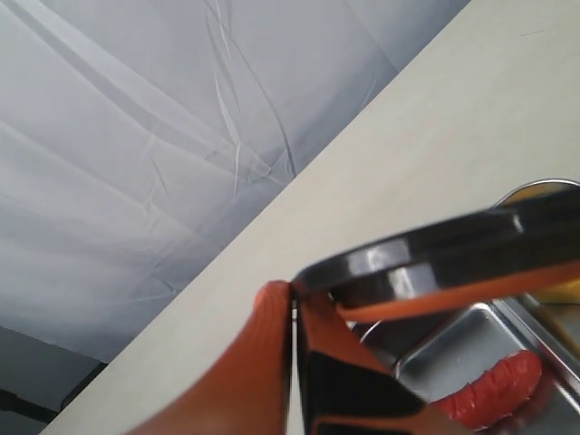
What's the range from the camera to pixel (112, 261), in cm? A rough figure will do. 70 cm
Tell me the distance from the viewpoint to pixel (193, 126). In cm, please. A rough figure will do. 63 cm
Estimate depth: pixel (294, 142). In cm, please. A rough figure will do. 70 cm
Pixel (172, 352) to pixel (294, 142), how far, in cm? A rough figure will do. 35 cm
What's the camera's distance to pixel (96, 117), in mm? 586 mm
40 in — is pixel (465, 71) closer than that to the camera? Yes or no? yes
